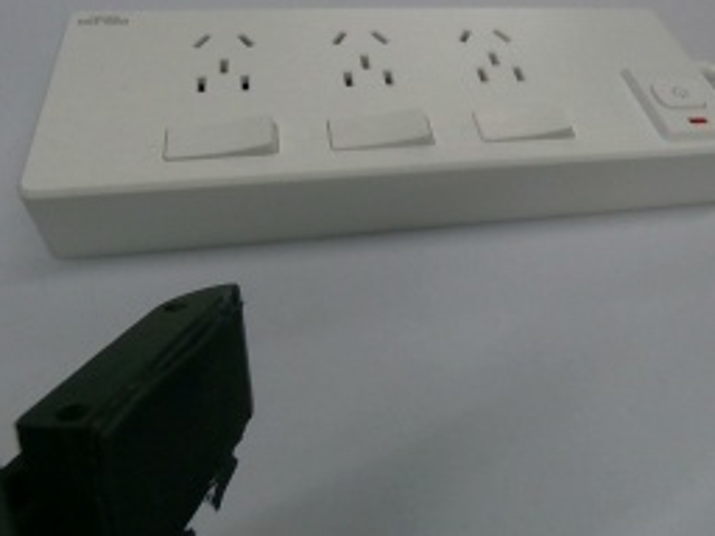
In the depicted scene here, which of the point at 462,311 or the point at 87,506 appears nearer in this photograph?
the point at 87,506

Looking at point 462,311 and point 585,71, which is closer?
point 462,311

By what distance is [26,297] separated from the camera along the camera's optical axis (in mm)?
169

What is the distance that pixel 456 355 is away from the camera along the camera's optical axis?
0.515 ft

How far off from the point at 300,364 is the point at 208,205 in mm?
50

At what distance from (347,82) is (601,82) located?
85 millimetres

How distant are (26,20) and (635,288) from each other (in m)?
0.24

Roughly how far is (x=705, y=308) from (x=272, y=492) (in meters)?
0.13

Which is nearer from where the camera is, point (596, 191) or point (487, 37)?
point (596, 191)

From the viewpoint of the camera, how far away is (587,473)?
136 mm

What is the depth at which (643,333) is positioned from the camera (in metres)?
0.16

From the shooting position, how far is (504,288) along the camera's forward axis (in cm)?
17.1

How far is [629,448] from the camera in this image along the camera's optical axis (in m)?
0.14

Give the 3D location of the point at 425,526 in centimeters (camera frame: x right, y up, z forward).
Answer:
(1.5, -5.6, 13.0)

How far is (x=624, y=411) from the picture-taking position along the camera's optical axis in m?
0.15

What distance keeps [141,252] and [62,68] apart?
6.3 cm

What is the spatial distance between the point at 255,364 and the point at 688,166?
14.3cm

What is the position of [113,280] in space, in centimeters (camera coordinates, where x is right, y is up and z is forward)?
(-6.5, -0.3, 17.3)

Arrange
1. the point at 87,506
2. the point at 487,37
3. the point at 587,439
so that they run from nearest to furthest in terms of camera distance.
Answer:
the point at 87,506 < the point at 587,439 < the point at 487,37

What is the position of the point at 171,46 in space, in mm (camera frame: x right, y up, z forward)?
(-57, 70, 200)

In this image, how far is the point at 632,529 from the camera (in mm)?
128

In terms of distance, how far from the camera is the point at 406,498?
0.13 m

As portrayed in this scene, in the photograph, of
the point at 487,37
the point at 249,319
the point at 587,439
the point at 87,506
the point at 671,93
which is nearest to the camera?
the point at 87,506
